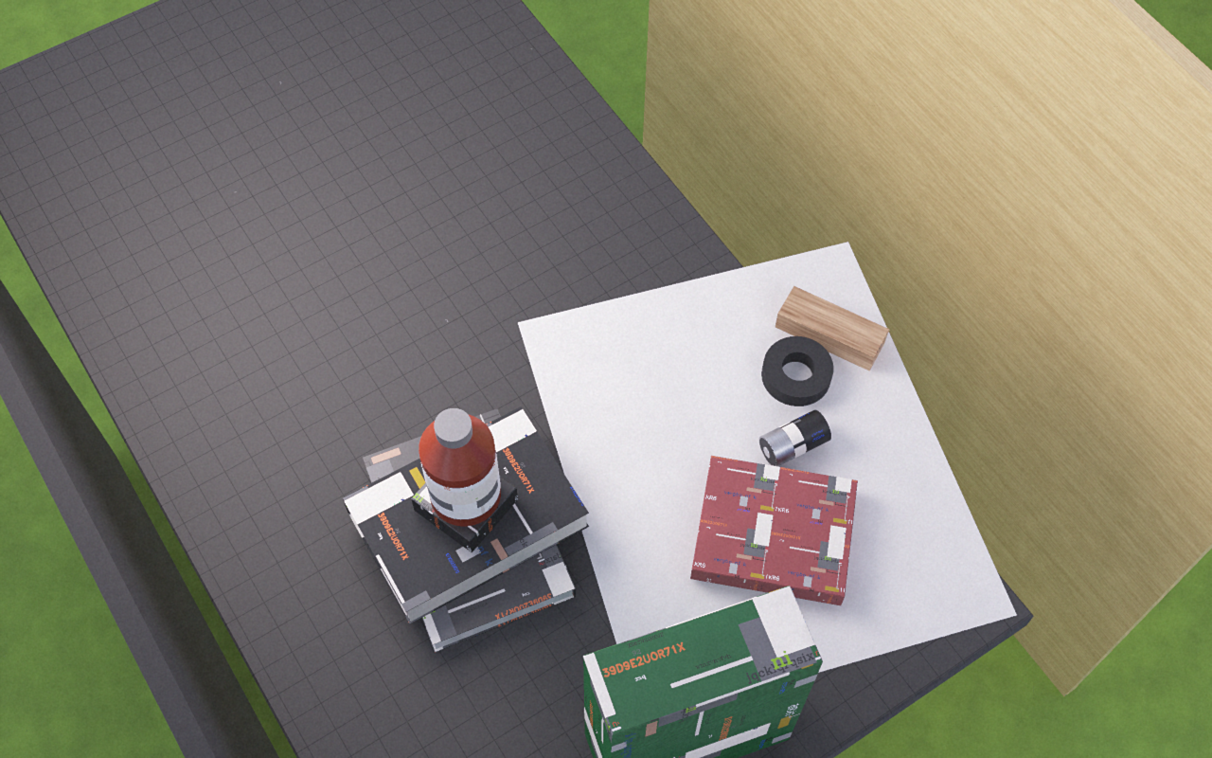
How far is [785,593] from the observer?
108.4 cm

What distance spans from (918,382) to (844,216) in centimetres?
26.3

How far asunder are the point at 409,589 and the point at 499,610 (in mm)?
83

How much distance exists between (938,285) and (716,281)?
51.4 cm

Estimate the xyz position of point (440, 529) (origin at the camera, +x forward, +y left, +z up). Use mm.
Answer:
(1279, 147, -133)

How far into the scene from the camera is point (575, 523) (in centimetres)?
129.9

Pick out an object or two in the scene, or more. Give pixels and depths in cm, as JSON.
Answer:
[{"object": "book", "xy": [439, 559], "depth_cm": 126.9}, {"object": "box", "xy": [775, 530], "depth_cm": 131.6}]

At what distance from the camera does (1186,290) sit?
57.36 inches

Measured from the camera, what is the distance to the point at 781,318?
143.0 centimetres

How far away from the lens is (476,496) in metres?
1.21

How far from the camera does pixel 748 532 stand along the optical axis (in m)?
1.31

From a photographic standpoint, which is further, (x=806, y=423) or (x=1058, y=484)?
(x=1058, y=484)

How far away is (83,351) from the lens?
143.0 centimetres

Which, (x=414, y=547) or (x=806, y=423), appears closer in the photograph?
(x=414, y=547)

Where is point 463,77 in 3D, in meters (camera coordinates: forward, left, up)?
(1.606, 0.159, 0.336)

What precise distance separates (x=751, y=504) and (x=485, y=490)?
0.866 ft

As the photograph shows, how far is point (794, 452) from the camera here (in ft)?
4.45

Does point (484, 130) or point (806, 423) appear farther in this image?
point (484, 130)
